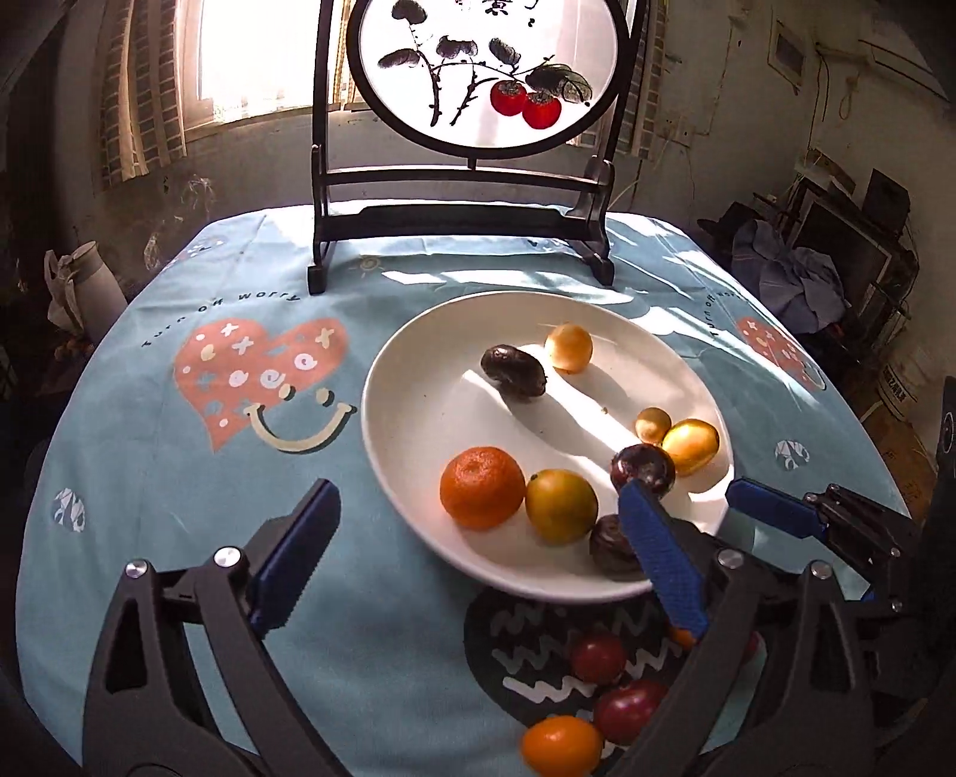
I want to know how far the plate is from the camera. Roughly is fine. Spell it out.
Two hundred fifty-three millimetres.
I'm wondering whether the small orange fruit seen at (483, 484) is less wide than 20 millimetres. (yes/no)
No.
